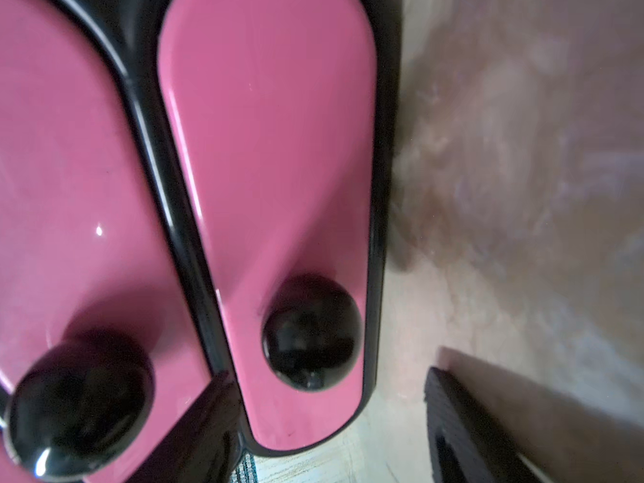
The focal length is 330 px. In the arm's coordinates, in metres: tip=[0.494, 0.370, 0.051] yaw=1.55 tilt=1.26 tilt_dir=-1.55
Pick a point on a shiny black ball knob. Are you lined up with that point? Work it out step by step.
Shiny black ball knob: pixel (313, 327)
Going straight down, the gripper lands at: (333, 392)
Error right in the picture ≈ -0.004 m
Error up in the picture ≈ 0.023 m
Picture right, in the arm's axes = (cos(yaw), sin(yaw)) = (cos(1.55), sin(1.55)) = (0.021, 1.000)
Picture up, in the arm's axes = (-sin(yaw), cos(yaw)) = (-1.000, 0.021)
Move = error right * picture right + error up * picture up = -0.004 * (0.021, 1.000) + 0.023 * (-1.000, 0.021) = (-0.023, -0.004) m
Goal = tip + move = (0.494, 0.370) + (-0.023, -0.004) = (0.471, 0.366) m
Distance to move = sqrt((-0.023)^2 + (-0.004)^2) = 0.023 m
Lined up (within 0.02 m)? 0.023 >= 0.02, so no
